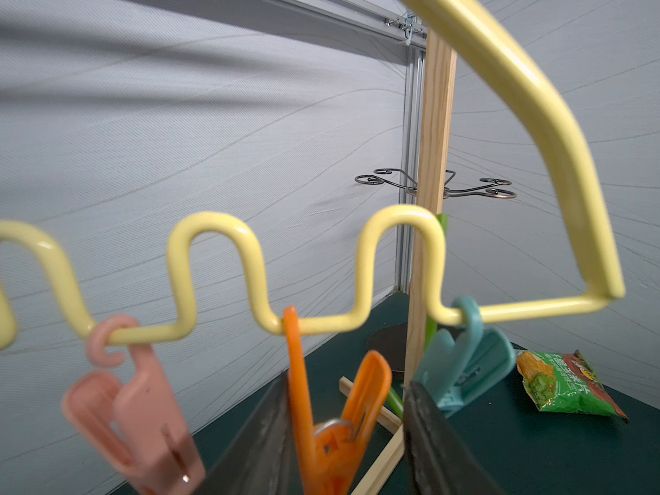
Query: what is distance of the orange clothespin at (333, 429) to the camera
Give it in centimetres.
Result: Around 10.0 centimetres.
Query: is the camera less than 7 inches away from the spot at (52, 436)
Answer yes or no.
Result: no
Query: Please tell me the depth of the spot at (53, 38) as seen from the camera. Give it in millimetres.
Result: It's 263 millimetres away.
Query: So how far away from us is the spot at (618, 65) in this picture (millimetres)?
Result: That's 384 millimetres.
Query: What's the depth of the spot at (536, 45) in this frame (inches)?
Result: Around 17.7 inches.
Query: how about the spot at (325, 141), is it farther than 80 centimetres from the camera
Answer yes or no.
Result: no
